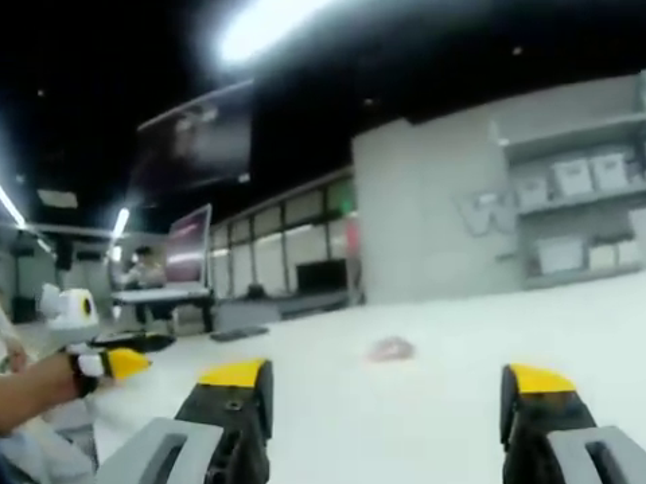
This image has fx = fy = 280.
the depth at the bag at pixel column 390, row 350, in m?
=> ~0.433 m.
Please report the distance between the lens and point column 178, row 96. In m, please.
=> ~2.384 m.
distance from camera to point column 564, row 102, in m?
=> ~1.847 m.
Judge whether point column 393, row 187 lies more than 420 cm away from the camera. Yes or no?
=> No.
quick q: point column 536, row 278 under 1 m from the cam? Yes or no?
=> No.
